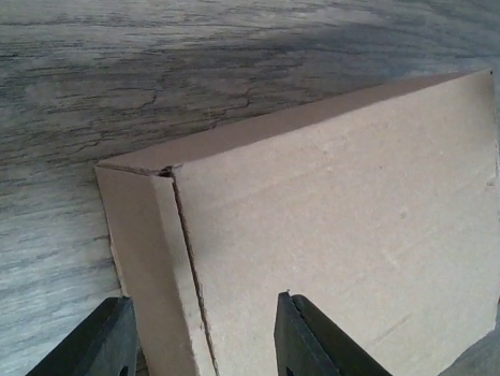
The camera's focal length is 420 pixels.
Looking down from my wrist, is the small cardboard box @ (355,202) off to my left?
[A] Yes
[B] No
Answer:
B
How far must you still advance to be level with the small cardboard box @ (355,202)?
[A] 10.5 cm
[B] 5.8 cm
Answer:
B
